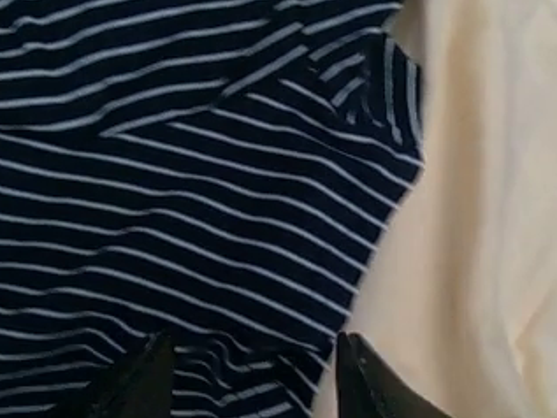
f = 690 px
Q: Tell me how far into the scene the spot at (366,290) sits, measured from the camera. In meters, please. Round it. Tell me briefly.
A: Relative to the camera, the spot at (366,290) sits at a depth of 0.20 meters.
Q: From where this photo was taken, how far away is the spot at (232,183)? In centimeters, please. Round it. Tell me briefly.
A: Measured from the camera, the spot at (232,183) is 18 centimeters away.
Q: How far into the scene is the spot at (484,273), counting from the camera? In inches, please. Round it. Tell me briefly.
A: Measured from the camera, the spot at (484,273) is 8 inches away.
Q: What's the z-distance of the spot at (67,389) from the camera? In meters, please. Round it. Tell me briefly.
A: The z-distance from the camera to the spot at (67,389) is 0.18 meters.
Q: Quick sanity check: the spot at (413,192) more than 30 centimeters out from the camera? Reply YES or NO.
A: NO
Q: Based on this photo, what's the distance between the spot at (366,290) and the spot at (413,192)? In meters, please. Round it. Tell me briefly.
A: The distance separating the spot at (366,290) and the spot at (413,192) is roughly 0.03 meters.
